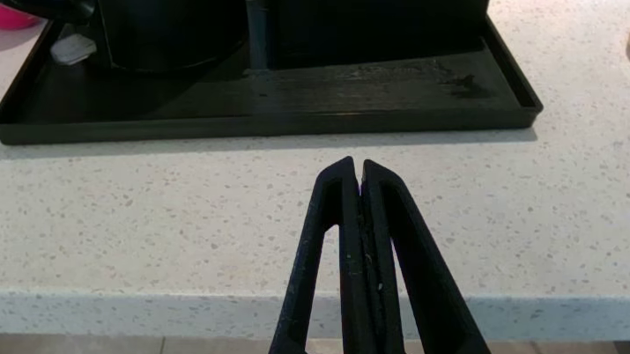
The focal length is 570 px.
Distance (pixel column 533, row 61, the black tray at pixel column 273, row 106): 0.209 m
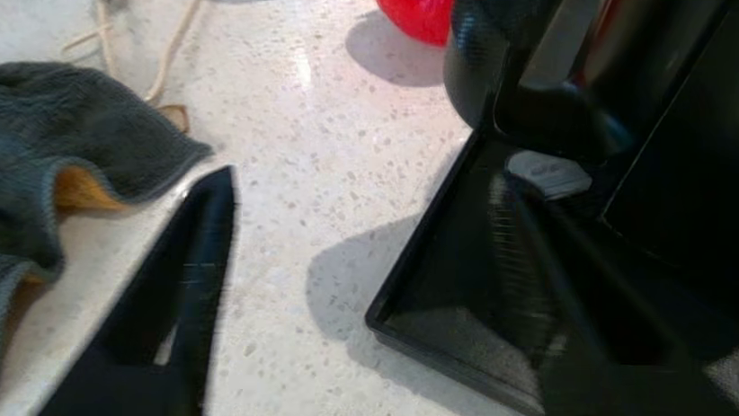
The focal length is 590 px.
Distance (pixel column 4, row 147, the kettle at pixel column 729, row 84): 0.273 m
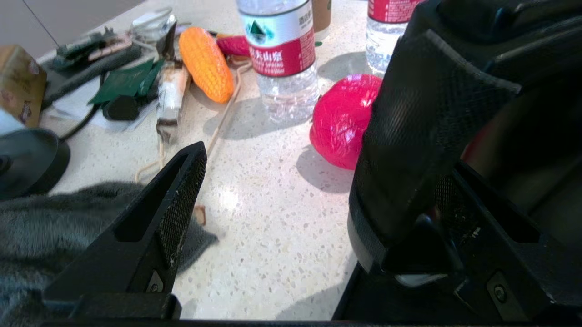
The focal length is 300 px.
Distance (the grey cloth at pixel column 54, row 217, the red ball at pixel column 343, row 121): 0.229 m
